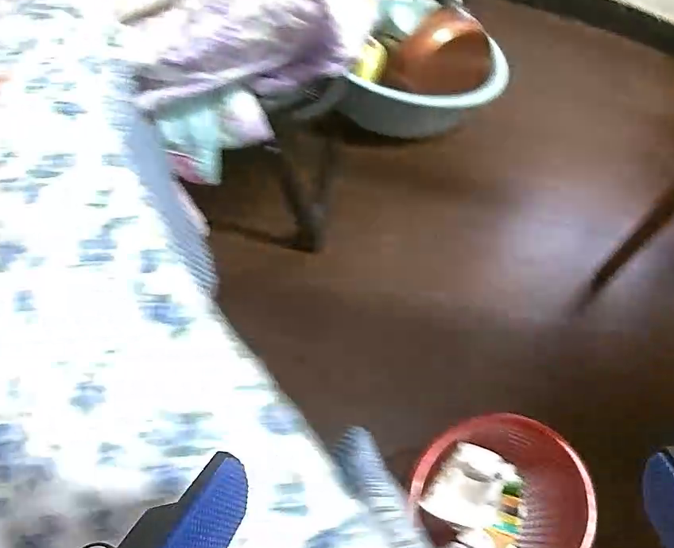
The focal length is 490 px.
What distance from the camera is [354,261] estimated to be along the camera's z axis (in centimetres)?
78.7

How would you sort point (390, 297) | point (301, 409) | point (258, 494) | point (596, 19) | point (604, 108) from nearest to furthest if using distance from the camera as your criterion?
point (258, 494)
point (301, 409)
point (390, 297)
point (604, 108)
point (596, 19)

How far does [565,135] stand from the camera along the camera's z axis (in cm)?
98.6

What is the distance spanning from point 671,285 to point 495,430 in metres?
0.579

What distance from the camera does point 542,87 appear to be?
3.511 ft

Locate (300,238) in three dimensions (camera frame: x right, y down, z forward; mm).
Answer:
(-60, -58, 802)

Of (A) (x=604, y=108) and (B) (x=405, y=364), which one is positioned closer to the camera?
(B) (x=405, y=364)

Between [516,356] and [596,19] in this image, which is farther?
[596,19]

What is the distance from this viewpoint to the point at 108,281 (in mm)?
187

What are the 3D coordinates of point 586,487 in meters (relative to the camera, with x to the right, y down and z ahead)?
(0.257, 0.227, 0.435)

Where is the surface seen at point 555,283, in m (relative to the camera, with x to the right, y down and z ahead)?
(0.372, 0.013, 0.782)

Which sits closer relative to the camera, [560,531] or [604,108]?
[560,531]

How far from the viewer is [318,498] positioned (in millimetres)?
151

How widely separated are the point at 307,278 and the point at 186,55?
15.94 inches

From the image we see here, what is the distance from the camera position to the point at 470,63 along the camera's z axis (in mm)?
825

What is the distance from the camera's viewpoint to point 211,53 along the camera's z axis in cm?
45.3

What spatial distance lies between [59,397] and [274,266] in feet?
2.020

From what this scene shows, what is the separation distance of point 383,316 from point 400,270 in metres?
0.087

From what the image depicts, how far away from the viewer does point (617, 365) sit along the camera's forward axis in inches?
27.79

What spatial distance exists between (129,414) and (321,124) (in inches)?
33.55

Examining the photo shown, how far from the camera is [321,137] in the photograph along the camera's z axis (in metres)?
0.921

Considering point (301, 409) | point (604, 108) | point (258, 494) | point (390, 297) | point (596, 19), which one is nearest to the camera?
point (258, 494)
